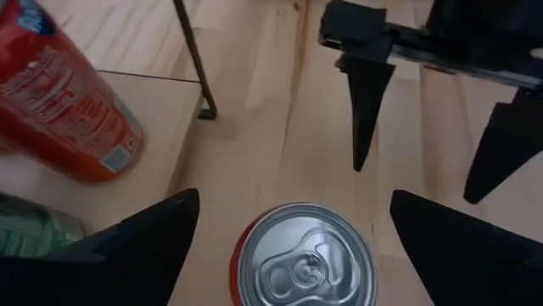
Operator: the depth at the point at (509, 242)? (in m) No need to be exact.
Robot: 0.06 meters
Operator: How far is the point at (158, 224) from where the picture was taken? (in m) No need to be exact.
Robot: 0.08 meters
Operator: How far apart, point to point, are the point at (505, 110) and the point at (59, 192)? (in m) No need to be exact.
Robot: 0.32 meters
